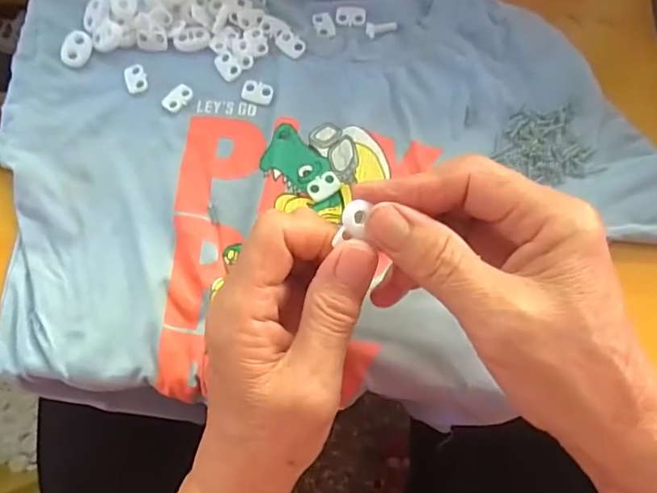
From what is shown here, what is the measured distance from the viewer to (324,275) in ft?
0.701

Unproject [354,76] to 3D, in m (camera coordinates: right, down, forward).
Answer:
(0.016, -0.104, 0.325)

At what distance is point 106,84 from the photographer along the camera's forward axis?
0.321 meters

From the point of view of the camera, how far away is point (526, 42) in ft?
1.082

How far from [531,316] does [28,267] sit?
0.252 m

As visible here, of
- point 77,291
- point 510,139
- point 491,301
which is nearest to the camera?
point 491,301

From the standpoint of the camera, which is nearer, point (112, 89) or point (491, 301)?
point (491, 301)

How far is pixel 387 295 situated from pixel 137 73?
0.680 ft

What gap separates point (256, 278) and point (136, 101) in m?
0.173

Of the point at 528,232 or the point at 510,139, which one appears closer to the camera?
the point at 528,232

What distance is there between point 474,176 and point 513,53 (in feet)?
0.560

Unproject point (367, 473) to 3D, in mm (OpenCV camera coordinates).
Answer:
(56, 326, 768)

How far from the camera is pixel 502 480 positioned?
36.8cm

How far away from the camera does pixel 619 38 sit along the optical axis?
0.347 m

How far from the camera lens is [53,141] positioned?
0.306 m

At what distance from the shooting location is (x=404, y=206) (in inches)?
8.11

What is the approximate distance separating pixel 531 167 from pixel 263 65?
0.171 metres

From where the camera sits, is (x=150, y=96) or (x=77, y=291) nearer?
(x=77, y=291)

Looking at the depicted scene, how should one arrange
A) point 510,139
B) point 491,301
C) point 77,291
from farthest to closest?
1. point 510,139
2. point 77,291
3. point 491,301

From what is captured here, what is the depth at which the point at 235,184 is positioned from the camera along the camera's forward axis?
0.997 feet

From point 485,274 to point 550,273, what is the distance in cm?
2.2

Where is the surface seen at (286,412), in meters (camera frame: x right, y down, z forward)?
(-0.016, 0.063, 0.204)

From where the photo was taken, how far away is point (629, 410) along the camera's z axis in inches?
7.24
